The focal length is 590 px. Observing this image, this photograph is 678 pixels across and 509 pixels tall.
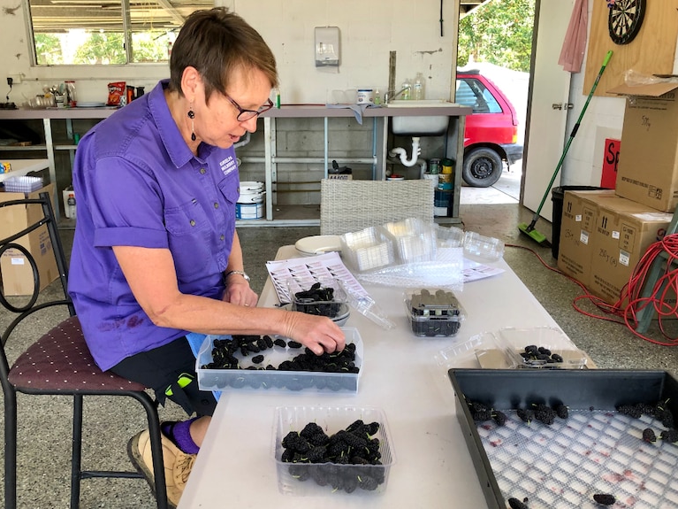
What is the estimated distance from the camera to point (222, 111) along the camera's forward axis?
1250 millimetres

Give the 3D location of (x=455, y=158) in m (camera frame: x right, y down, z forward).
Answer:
(1.06, -0.87, 5.39)

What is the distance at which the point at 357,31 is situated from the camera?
550cm

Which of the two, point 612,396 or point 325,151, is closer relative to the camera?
point 612,396

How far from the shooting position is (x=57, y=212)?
186 inches

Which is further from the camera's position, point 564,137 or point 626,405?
point 564,137

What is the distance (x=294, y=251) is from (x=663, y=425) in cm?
124

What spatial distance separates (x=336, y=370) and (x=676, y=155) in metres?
2.72

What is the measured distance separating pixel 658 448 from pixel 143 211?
1.02 m

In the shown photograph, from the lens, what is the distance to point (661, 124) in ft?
10.3

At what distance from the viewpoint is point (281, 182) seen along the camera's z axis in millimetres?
5983

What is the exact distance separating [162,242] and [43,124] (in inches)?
203

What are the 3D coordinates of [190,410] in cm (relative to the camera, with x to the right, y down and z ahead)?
(-37, 38, 144)

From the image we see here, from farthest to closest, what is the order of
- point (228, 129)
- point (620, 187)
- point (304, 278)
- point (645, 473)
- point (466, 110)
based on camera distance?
point (466, 110) → point (620, 187) → point (304, 278) → point (228, 129) → point (645, 473)

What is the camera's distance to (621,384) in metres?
1.01

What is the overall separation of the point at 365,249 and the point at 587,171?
362 cm

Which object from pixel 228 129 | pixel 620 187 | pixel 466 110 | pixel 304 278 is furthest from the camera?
pixel 466 110

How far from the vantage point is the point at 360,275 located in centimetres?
171

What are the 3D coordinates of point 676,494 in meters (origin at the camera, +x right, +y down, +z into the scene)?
(0.48, 0.34, 0.84)

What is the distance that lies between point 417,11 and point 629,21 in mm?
2032

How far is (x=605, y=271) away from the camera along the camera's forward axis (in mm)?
3470

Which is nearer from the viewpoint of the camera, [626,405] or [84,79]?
[626,405]

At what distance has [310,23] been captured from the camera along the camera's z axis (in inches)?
215
